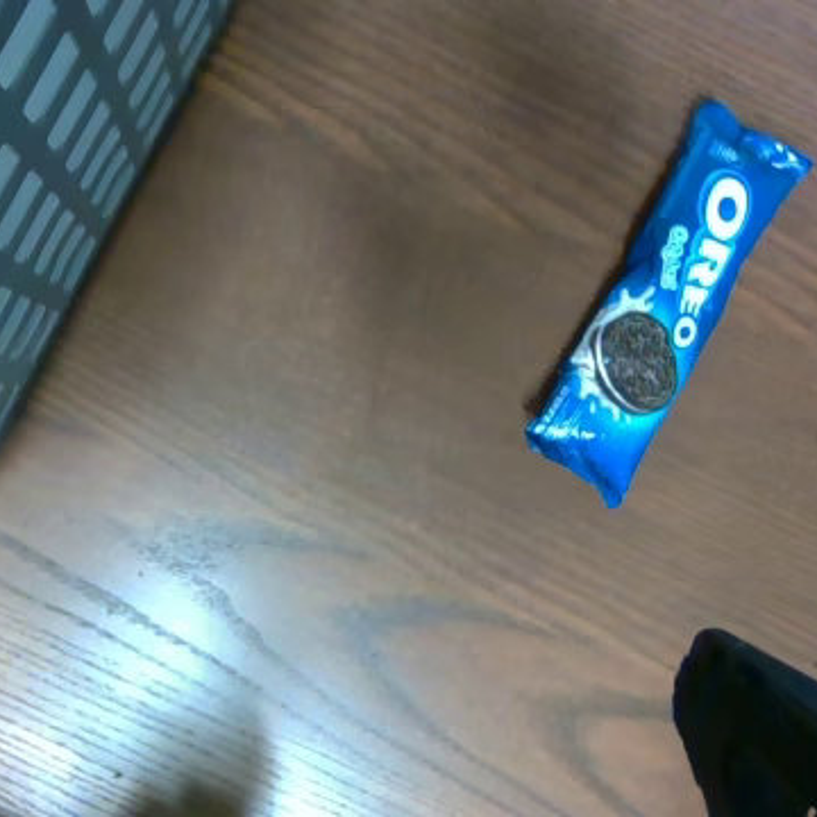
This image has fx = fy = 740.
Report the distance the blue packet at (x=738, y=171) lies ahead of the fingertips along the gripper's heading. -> The approach-axis offset between the TCP and the blue packet is 0.299 m.
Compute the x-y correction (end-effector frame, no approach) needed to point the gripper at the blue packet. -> The alignment correction needed for the blue packet in the end effector's frame is 0.202 m to the right and 0.020 m up.
